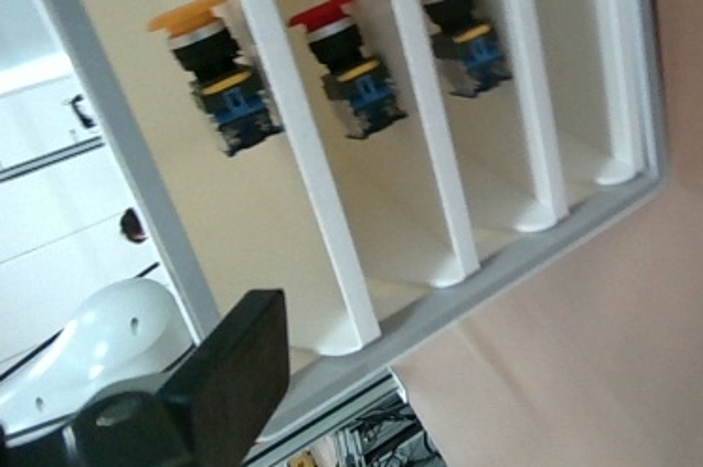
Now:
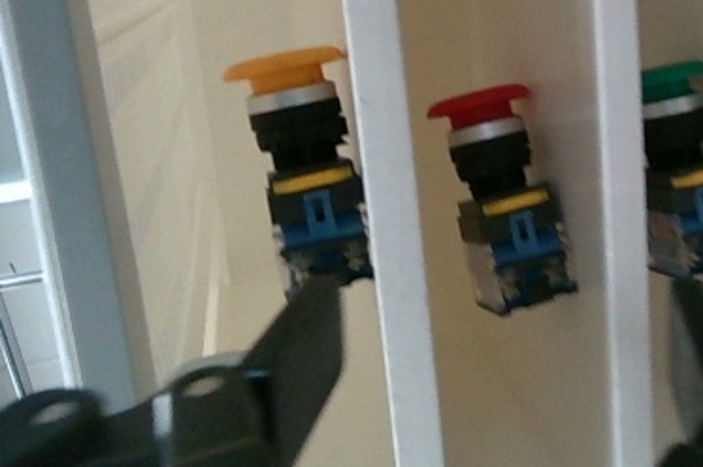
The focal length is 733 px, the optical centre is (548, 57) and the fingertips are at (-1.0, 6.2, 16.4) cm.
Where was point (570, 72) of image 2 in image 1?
out of view
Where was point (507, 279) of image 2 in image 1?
[362, 117]
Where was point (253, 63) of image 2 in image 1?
[166, 16]
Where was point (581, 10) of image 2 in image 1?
out of view
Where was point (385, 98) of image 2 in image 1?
[270, 31]
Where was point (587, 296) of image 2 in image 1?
[412, 118]
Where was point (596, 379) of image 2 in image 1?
[425, 163]
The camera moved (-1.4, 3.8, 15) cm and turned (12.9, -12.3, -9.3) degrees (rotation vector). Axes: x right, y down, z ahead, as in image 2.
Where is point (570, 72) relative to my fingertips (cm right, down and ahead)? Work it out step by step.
In image 1: out of view, so can't triangulate
Estimated depth ≈ 22.5 cm
Right of the camera = (x - centre x) × depth / focal length = (570 - 548) × 22.5 / 733 = 0.7 cm
Down from the camera = (y - centre y) × depth / focal length = (72 - 57) × 22.5 / 733 = 0.5 cm
Offset = (right, down, depth) - fingertips = (0.7, 0.5, 22.5) - (-1.0, 6.2, 16.4) = (1.7, -5.7, 6.1) cm
Is that point where the fingertips would close? no
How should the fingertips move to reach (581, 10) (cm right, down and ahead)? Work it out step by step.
In image 1: out of view, so can't triangulate
Estimated depth ≈ 20.8 cm
Right of the camera = (x - centre x) × depth / focal length = (581 - 548) × 20.8 / 733 = 0.9 cm
Down from the camera = (y - centre y) × depth / focal length = (10 - 57) × 20.8 / 733 = -1.3 cm
Offset = (right, down, depth) - fingertips = (0.9, -1.3, 20.8) - (-1.0, 6.2, 16.4) = (1.9, -7.5, 4.4) cm
Is that point where the fingertips would close? no
